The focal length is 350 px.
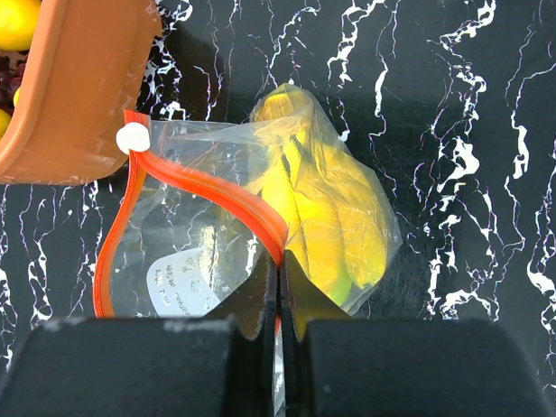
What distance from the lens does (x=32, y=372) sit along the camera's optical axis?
0.032m

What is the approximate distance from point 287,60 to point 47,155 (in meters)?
0.248

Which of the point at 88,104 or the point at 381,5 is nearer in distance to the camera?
the point at 88,104

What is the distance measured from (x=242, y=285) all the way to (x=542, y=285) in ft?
1.188

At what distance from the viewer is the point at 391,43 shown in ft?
1.200

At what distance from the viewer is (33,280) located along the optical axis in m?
0.423

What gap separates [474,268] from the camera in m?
0.349

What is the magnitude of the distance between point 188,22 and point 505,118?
355 mm

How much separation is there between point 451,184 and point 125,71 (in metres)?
0.347

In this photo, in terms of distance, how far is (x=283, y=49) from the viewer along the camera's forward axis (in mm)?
383

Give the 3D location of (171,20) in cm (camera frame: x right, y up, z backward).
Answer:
(-12.1, 21.4, -40.3)

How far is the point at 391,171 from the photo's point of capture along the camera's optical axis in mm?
363

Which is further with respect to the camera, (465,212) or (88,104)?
(465,212)

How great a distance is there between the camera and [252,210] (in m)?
0.104

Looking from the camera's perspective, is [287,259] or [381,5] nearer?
[287,259]

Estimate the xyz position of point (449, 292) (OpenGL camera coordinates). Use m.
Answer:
(0.174, -0.085, -0.352)

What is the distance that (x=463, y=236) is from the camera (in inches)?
13.83

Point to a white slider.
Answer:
(131, 138)
